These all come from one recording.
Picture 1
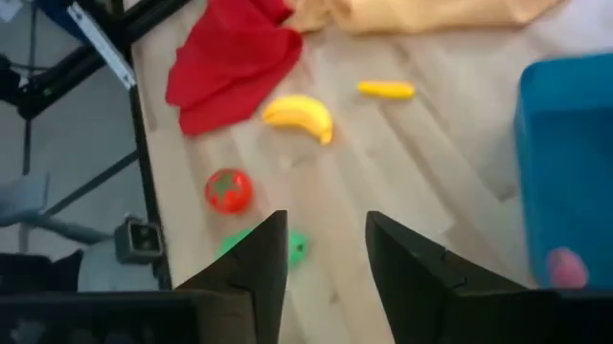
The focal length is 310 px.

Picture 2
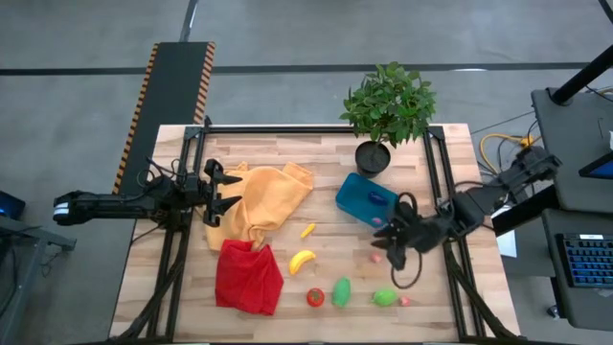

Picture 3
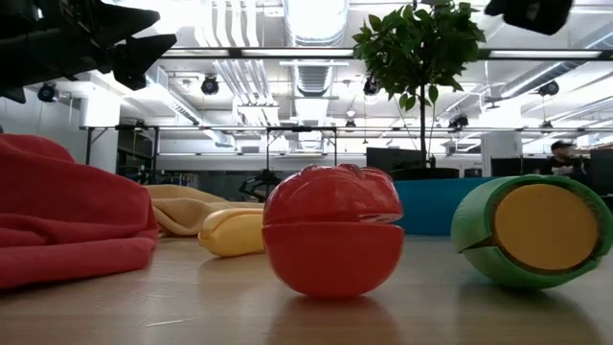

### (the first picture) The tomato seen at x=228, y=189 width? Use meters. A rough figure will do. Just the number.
0.05

